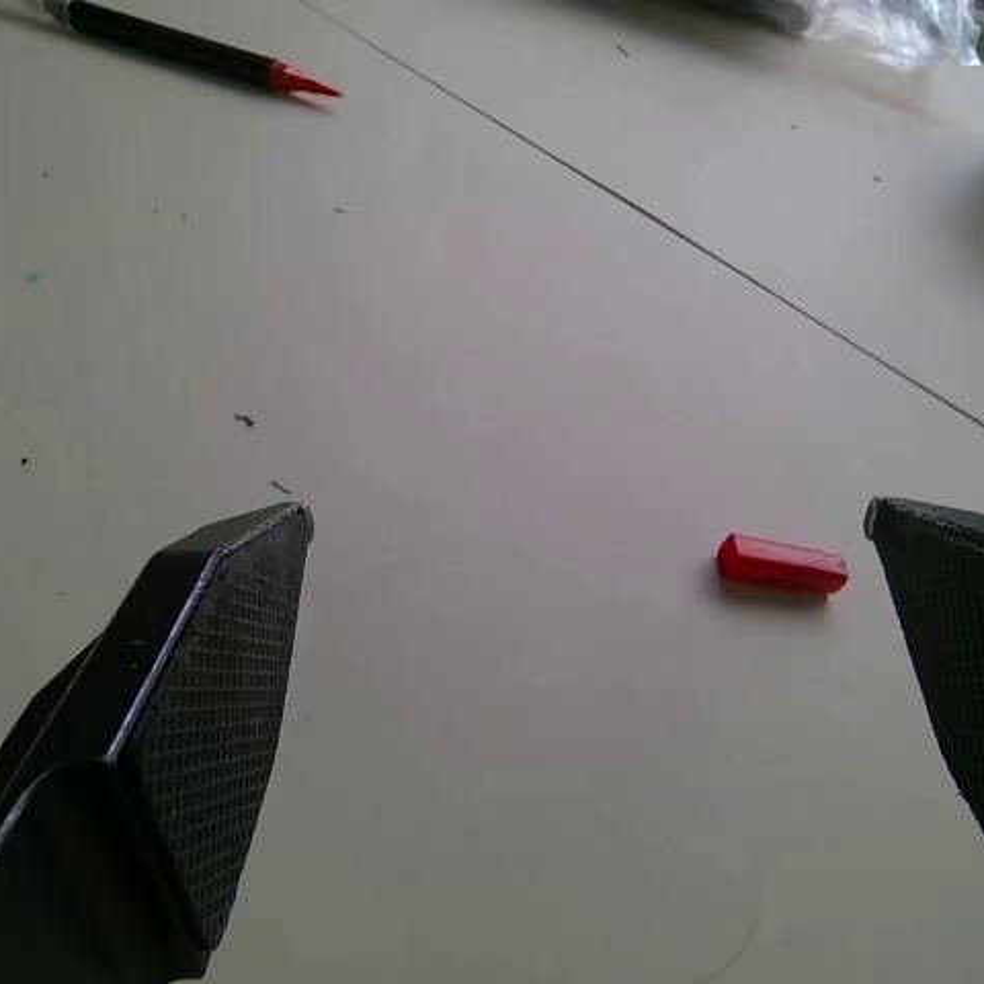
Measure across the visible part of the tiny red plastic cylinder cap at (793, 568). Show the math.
Real span ≈ 3.5 cm
Opposite edges: (719, 554), (848, 579)
Span in the image = √((848 - 719)² + (579 - 554)²) = 131 px
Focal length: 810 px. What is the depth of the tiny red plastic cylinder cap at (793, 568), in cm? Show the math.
Distance from the camera = focal length × real span / span in the image = 810 × 3.5 / 131 = 21.6 cm
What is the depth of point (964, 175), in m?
0.419
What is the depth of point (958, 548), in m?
0.083
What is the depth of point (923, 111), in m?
0.473
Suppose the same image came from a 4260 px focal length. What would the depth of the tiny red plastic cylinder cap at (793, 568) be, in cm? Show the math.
Distance from the camera = focal length × real span / span in the image = 4260 × 3.5 / 131 = 113.8 cm
